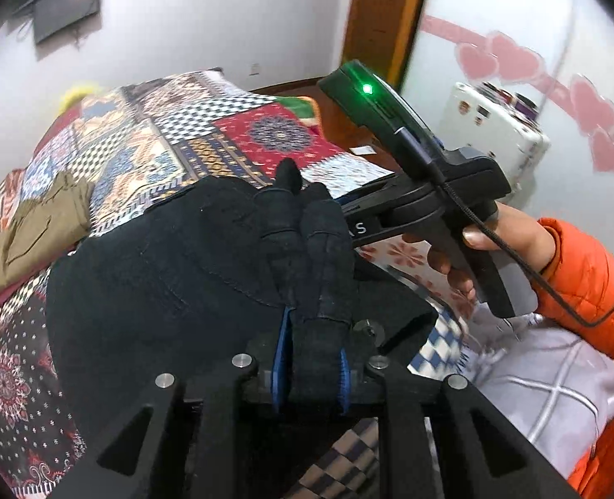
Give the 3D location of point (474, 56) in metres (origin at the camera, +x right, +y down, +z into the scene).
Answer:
(0.734, -0.858, 0.704)

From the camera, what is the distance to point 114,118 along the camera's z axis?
448 mm

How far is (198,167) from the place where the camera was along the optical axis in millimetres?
325

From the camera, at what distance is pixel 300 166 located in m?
0.368

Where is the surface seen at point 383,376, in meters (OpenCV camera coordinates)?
(0.023, 0.039, 0.070)

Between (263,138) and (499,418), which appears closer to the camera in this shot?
(499,418)

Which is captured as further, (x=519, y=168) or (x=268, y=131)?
(x=519, y=168)

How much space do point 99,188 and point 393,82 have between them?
1345mm

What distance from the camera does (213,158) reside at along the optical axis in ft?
1.117

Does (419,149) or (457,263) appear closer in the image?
(419,149)

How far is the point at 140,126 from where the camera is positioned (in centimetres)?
38.2

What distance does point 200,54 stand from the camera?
1.166 meters

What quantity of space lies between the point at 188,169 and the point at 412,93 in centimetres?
125.5

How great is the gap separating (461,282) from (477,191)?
0.076m

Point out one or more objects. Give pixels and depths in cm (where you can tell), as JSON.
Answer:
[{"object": "bed", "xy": [270, 134], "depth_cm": 41.3}, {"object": "black pants", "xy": [178, 271]}, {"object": "orange sleeve", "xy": [591, 288]}]

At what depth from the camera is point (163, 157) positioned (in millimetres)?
326

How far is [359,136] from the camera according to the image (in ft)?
4.829

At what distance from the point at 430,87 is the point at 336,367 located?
1.375 metres
